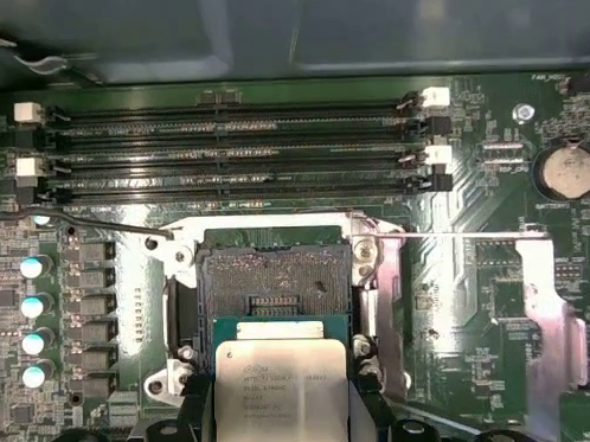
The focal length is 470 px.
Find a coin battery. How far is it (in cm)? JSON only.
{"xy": [566, 171], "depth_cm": 17.5}
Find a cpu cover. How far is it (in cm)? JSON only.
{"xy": [389, 308], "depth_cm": 17.2}
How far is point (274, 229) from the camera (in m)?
0.18
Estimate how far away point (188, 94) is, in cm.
18.4
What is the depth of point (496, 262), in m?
0.18
